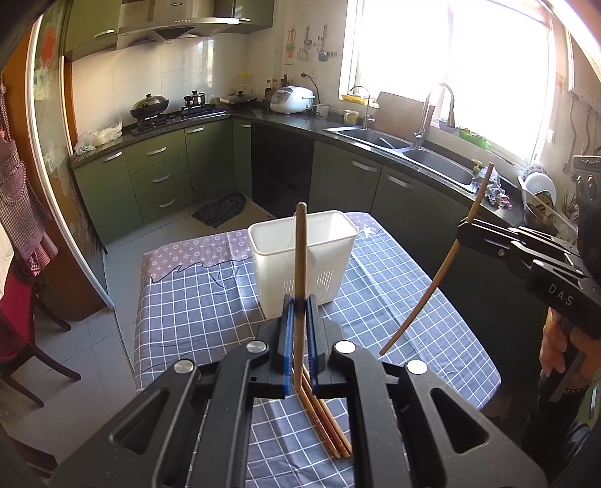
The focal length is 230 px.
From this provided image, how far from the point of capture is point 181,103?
1.601 meters

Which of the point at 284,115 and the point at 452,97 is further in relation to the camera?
the point at 284,115

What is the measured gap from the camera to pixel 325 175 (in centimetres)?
116.5

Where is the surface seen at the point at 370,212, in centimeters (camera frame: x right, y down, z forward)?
(34.1, -15.9, 104.7)

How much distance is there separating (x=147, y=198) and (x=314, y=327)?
5.952 feet

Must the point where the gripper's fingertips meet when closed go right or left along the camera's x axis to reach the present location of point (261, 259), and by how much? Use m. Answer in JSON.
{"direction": "left", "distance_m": 0.044}

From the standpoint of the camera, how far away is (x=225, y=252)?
49.1cm

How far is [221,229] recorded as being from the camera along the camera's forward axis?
5.567ft

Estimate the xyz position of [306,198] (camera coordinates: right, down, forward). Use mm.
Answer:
(49, -284, 1361)

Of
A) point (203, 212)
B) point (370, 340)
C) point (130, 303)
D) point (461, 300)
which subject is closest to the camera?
point (370, 340)

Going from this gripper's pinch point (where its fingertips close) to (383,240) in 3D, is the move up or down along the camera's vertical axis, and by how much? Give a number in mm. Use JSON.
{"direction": "up", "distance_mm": 50}

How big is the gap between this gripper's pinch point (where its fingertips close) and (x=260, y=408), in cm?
23.4

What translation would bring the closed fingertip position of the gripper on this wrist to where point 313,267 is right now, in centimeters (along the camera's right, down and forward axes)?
(2.1, -0.6, 18.4)

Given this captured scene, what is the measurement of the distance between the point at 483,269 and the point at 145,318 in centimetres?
107.2

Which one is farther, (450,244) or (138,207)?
(138,207)

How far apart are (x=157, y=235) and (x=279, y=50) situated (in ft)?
6.263

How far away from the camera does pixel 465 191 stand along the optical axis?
69.4cm

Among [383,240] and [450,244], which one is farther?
[450,244]

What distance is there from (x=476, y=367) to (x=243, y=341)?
16.90 inches

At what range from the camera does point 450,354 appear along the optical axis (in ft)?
1.046

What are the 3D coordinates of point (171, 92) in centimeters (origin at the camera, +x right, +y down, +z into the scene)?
(-111.9, -134.7, 146.6)

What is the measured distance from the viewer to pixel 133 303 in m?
1.111

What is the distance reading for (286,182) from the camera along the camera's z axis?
144.7cm

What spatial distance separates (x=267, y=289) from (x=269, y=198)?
4.696ft

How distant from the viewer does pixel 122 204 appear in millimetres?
1311

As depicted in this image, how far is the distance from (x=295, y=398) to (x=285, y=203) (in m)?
1.376

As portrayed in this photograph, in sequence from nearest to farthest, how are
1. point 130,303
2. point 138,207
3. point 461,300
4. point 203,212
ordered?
point 461,300
point 130,303
point 138,207
point 203,212
